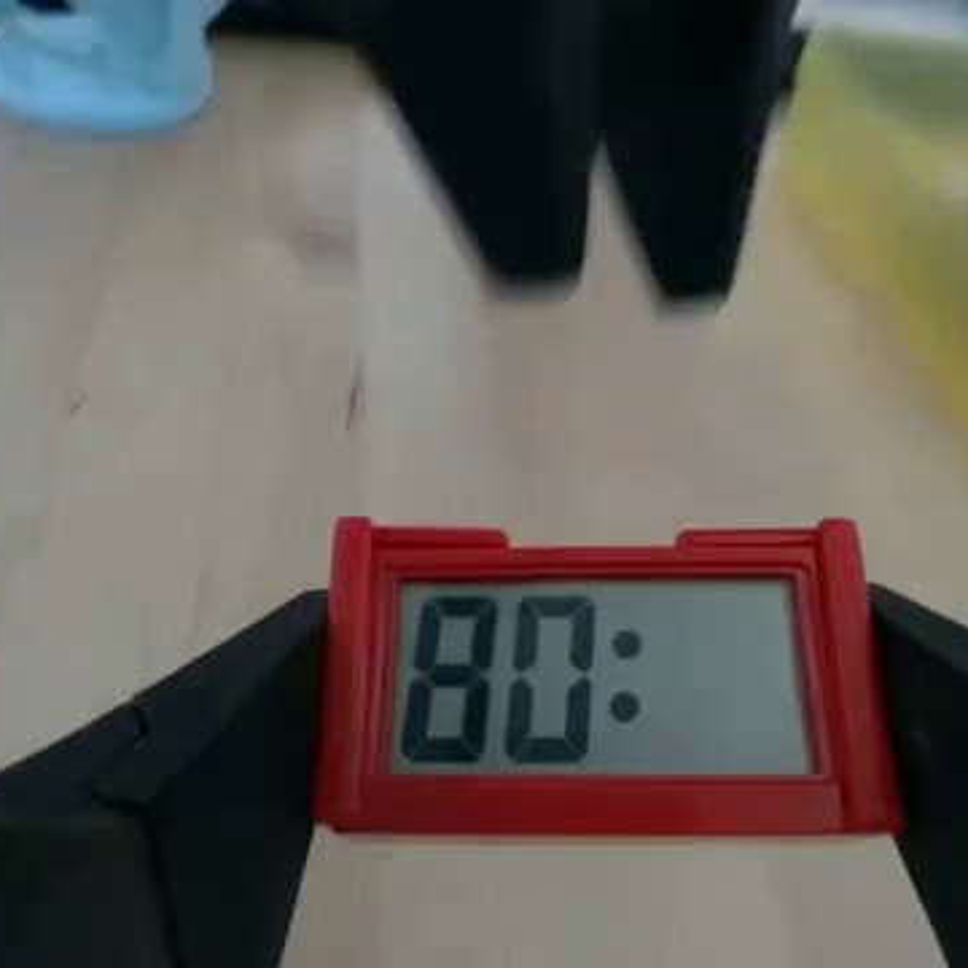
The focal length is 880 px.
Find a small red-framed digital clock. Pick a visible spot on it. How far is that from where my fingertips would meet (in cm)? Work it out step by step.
Where the fingertips would meet: pixel (602, 631), depth ~ 10.9 cm
Small red-framed digital clock: pixel (584, 689), depth ~ 9.8 cm
Forward = object depth - fingertip depth = 9.8 - 10.9 = -1.1 cm
Right of the fingertips ~ -0.3 cm
Down from the fingertips ~ 0.5 cm
Distance = sqrt(forward**2 + right**2 + down**2) = sqrt((-1.1)**2 + (-0.3)**2 + 0.5**2) = 1.2 cm
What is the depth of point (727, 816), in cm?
9.1
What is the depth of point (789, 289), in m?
0.393
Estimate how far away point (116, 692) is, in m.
0.218
